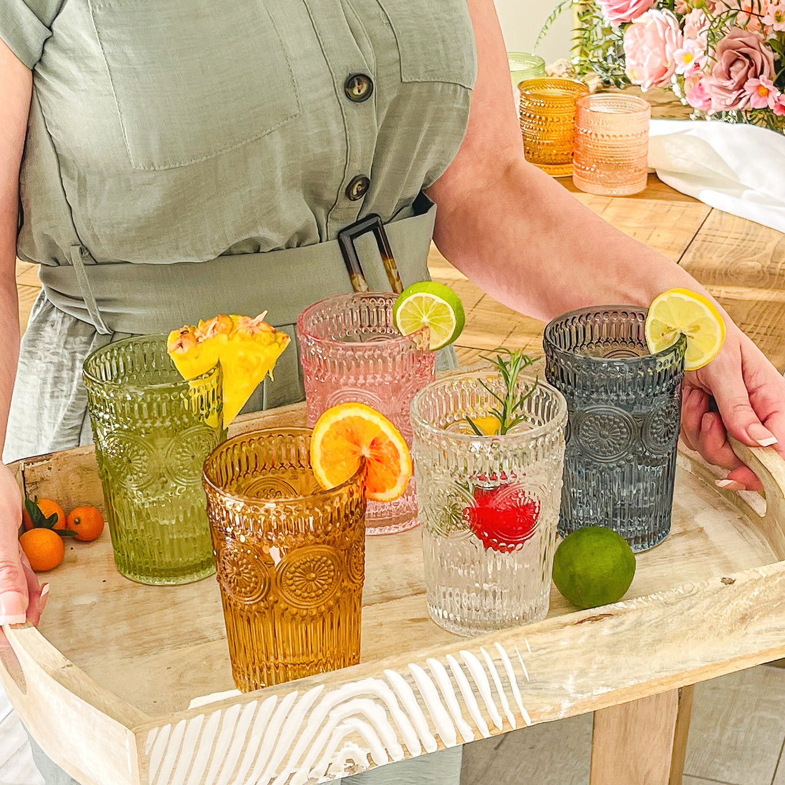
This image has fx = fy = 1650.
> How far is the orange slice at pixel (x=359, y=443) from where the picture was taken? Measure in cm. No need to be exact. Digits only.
89
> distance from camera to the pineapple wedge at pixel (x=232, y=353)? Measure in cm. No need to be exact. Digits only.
93
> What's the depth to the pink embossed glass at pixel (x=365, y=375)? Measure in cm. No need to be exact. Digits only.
97
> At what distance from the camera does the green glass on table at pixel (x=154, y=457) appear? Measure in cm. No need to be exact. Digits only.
94
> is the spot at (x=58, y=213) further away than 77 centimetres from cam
Yep
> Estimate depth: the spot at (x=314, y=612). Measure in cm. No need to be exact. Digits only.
86
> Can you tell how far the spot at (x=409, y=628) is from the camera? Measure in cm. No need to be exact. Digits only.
90
